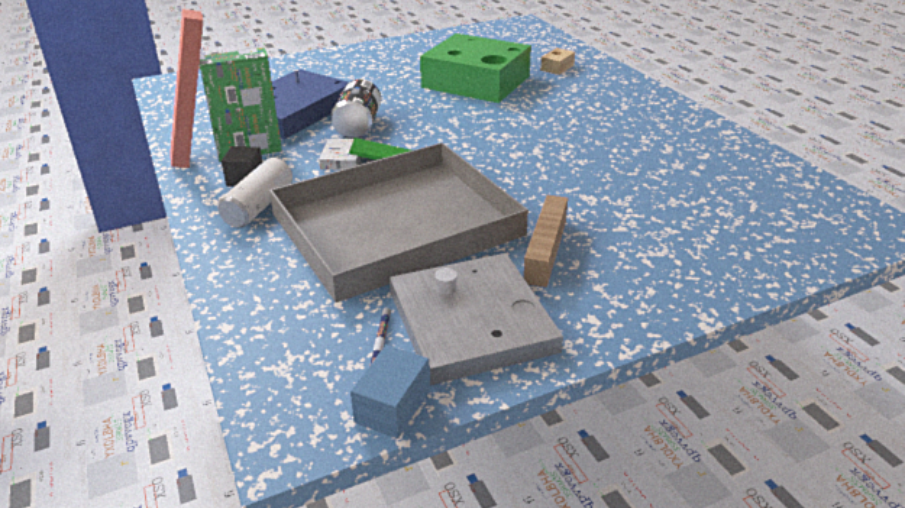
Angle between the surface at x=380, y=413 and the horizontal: 90°
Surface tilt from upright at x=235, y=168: 1°
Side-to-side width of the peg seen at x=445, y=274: 1.1 inches
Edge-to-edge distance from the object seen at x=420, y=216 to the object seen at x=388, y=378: 5.9 inches
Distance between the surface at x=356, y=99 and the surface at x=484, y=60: 12.4 inches
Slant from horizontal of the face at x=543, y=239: 0°
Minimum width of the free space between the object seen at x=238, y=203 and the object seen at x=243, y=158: 0.4 inches
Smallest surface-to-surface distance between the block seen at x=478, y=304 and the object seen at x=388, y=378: 0.2 inches
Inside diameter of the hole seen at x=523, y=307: 1.1 inches
